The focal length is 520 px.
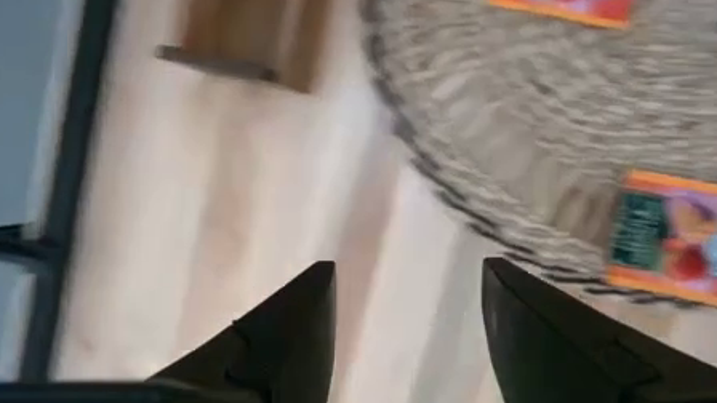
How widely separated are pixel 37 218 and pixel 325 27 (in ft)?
0.804

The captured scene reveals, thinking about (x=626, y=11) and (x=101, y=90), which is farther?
(x=101, y=90)

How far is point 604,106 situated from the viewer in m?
0.289

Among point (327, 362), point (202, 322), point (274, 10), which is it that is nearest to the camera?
point (327, 362)

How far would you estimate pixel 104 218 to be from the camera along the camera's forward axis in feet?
1.230

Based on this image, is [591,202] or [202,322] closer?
[591,202]

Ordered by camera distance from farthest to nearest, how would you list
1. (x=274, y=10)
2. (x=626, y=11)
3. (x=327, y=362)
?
(x=274, y=10)
(x=626, y=11)
(x=327, y=362)

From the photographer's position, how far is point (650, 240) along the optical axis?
282 mm

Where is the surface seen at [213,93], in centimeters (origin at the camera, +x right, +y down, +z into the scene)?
(-9.7, -7.3, 35.0)

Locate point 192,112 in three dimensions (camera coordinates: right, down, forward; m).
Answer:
(-0.113, -0.061, 0.354)

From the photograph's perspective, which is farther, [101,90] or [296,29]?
[101,90]

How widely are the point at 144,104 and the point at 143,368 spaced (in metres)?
0.188

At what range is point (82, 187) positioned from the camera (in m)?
0.377

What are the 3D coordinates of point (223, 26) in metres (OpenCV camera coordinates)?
(-0.087, -0.113, 0.333)

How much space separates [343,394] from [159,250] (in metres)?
0.161

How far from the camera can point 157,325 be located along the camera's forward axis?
370 mm

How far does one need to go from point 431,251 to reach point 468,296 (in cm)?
3.5

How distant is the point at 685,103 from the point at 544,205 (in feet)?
0.304

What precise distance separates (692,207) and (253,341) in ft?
0.934

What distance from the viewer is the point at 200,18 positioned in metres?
0.313

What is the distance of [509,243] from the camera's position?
0.306 metres

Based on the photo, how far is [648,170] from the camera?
286 mm

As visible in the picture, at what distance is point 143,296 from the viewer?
0.371 meters
